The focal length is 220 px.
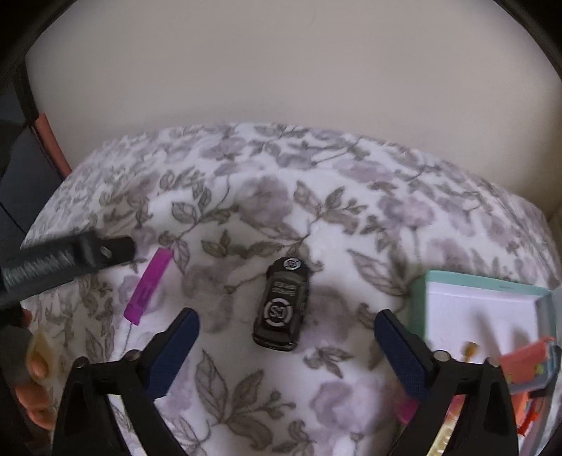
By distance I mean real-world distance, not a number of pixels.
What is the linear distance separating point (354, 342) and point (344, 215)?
0.119 m

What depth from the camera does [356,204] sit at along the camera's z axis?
0.691 ft

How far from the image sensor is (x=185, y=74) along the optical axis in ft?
0.969

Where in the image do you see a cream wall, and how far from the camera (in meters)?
(281,69), 0.263 meters

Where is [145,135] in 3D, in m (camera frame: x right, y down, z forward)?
(-0.345, -0.277, 0.399)

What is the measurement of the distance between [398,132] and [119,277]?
43.4 cm

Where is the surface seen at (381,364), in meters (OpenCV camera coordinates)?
(0.071, 0.085, 0.129)

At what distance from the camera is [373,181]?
230 millimetres

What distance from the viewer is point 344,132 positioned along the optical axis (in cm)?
29.8

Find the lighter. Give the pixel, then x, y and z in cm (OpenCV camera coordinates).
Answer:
(149, 284), at (-12.5, 3.4, 16.9)

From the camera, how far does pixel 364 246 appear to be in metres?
0.184

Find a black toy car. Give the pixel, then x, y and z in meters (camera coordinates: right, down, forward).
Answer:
(283, 307), at (-0.001, 0.039, 0.136)

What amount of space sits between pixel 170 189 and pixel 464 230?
370 millimetres

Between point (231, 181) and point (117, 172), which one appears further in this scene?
point (117, 172)

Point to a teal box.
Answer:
[485, 308]

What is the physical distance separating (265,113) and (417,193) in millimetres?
286

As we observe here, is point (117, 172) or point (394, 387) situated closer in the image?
point (394, 387)

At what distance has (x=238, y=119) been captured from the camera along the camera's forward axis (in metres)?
0.354

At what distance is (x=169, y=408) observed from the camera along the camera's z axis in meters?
0.115

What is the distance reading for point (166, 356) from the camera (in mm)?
70

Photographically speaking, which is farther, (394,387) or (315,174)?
(315,174)
